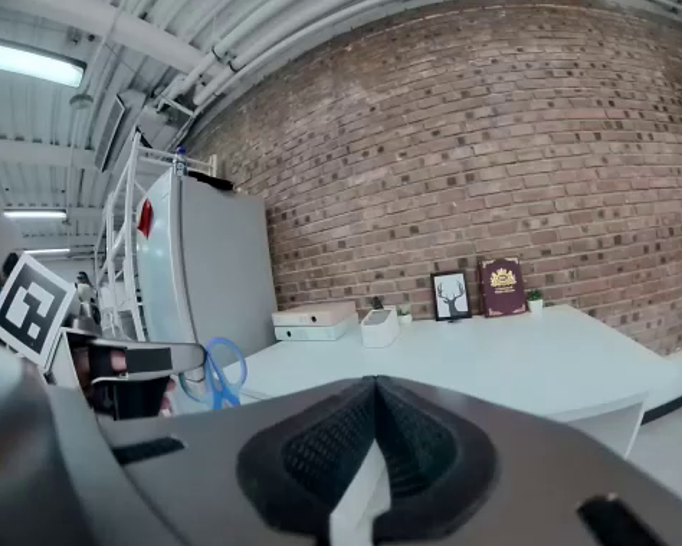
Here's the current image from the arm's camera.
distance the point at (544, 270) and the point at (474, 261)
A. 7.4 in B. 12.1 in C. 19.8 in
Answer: B
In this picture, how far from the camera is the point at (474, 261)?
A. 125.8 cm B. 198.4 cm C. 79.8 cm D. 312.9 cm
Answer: C
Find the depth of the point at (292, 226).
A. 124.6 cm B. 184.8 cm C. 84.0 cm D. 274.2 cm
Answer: A
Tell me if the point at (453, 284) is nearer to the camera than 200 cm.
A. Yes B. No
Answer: A
